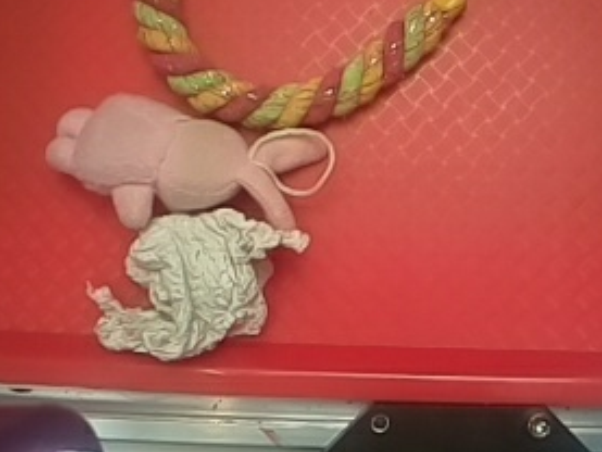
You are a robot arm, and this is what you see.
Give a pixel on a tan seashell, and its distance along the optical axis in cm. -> Not in frame.
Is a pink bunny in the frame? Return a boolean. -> True
